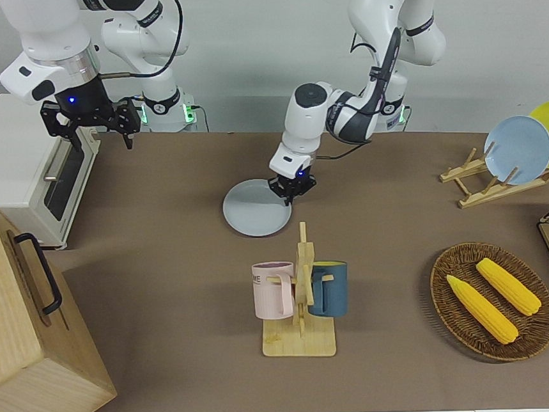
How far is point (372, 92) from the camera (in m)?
0.846
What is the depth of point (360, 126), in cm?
85.1
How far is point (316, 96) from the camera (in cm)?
80.8
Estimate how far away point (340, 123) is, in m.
0.867
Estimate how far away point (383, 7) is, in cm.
80.2
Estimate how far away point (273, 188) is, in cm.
100.2
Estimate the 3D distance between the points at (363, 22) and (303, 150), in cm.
29.3
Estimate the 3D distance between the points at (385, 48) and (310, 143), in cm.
25.1
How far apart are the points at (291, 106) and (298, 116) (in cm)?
2.7
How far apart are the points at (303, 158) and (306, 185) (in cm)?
15.5
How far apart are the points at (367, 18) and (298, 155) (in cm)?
31.8
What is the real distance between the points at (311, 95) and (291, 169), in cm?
16.7
